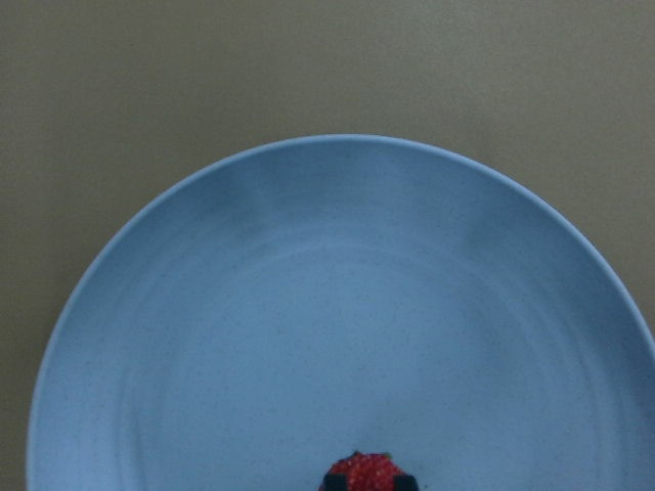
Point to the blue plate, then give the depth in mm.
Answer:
(308, 308), 189 mm

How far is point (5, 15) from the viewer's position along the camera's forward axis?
0.222 metres

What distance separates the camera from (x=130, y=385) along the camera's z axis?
18.5cm

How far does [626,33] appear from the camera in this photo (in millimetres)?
197

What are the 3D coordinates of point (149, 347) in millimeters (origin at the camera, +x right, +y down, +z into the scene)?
(-70, 41, 187)

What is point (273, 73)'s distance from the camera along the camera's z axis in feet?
0.686

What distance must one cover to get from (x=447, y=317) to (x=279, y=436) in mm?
81

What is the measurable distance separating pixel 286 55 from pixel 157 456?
176 millimetres

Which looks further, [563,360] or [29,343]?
[29,343]

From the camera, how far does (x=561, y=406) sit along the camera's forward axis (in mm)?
176

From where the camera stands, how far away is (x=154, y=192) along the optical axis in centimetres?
20.7

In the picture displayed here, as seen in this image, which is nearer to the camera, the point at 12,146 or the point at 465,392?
the point at 465,392

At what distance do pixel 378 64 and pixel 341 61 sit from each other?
0.016 m

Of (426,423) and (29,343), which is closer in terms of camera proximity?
(426,423)

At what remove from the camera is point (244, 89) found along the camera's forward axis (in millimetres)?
209

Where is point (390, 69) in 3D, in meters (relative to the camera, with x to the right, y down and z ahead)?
(0.027, -0.076, 0.205)

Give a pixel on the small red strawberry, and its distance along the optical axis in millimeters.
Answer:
[365,474], 157 millimeters

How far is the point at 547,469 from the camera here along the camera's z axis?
0.577 ft

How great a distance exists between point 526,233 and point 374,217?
5.7 centimetres
